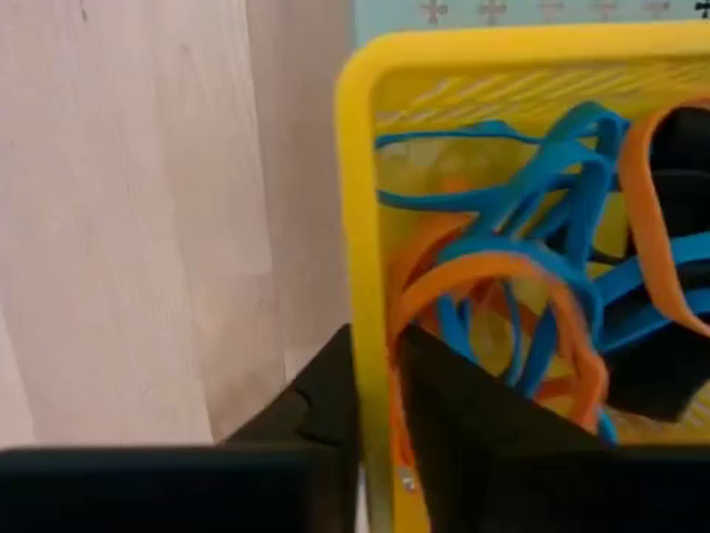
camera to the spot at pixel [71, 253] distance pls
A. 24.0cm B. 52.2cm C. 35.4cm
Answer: A
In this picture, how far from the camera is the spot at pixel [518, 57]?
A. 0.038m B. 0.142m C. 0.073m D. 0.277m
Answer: C
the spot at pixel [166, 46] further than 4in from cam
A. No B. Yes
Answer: B
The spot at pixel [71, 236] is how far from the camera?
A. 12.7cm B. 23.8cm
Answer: B
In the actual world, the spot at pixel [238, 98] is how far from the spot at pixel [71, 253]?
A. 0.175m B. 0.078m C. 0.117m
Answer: C
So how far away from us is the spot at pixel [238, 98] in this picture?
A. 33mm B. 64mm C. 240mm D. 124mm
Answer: C
